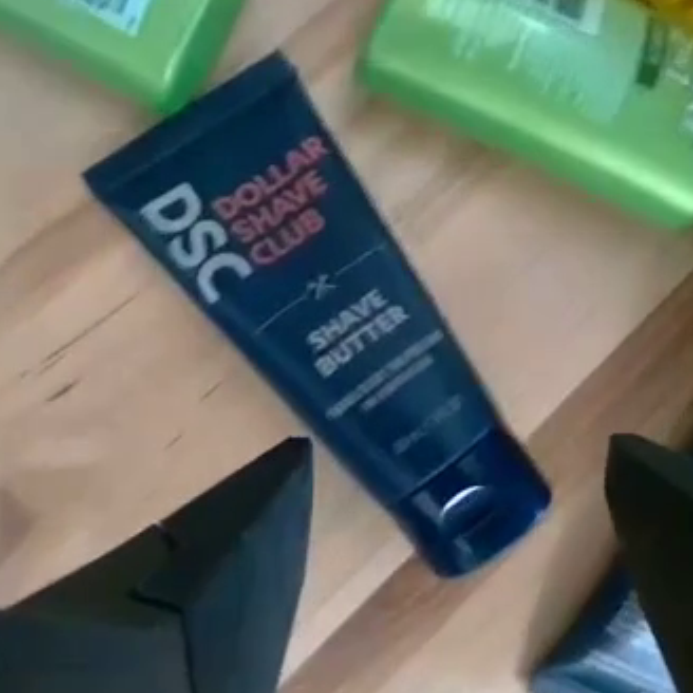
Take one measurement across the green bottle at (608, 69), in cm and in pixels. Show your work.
Actual size ~ 3.6 cm
Edge pixels: (558, 175), (640, 4)
Size in pixels = sqrt((640 - 558)**2 + (175 - 4)**2) = 190 px
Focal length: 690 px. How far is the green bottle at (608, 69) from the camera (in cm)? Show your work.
Depth = focal length * actual size / size in pixels = 690 * 3.6 / 190 = 13.1 cm
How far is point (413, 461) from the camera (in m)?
0.122
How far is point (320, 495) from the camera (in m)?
0.140
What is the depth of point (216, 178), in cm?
12.8
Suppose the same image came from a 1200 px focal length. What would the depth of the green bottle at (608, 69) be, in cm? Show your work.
Depth = focal length * actual size / size in pixels = 1200 * 3.6 / 190 = 22.7 cm
